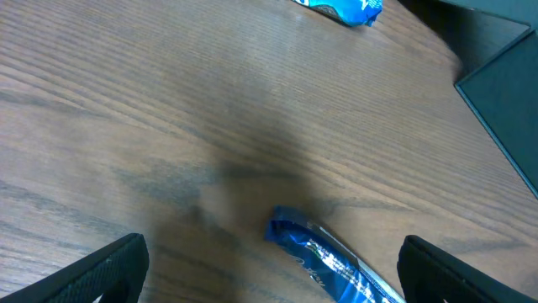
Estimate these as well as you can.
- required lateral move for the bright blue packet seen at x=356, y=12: right
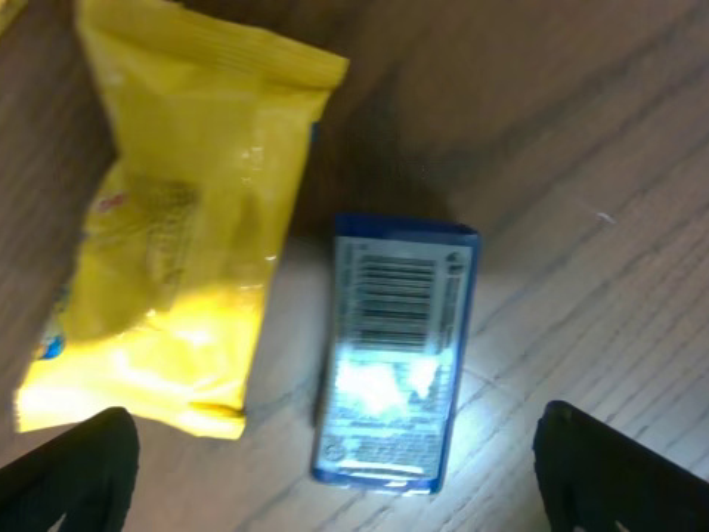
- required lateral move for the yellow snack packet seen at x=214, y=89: left
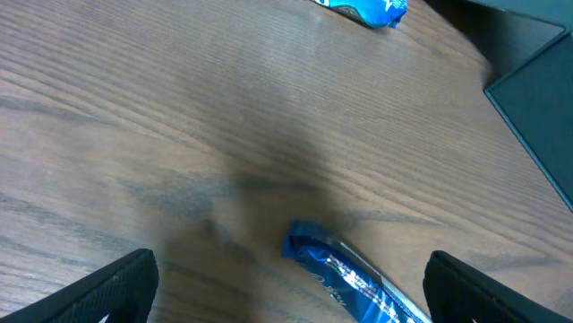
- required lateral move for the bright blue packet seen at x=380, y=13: right
